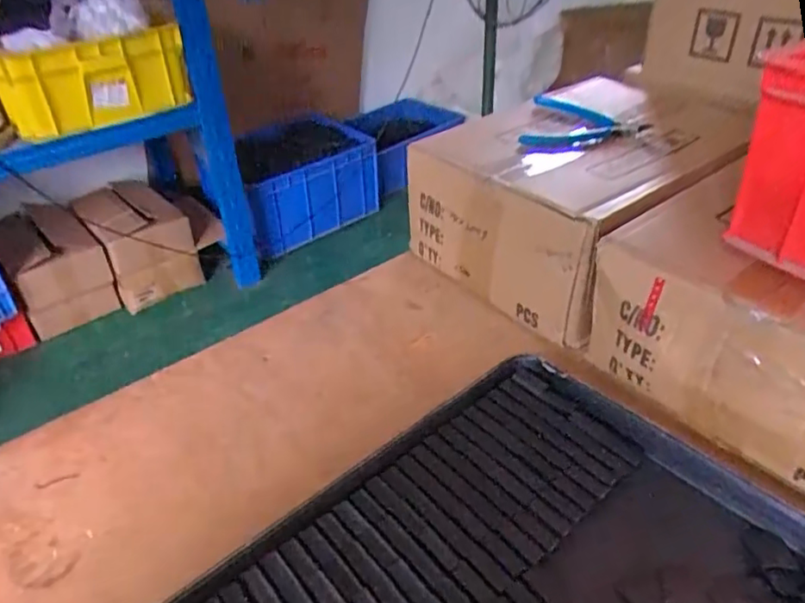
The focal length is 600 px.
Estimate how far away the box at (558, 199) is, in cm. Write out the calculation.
Opposite edges: (406, 152), (746, 150)
True span ≈ 38.6 cm
Span in the image = √((746 - 406)² + (152 - 150)²) = 340 px
Distance = focal length · true span / span in the image = 600 · 38.6 / 340 = 68.1 cm
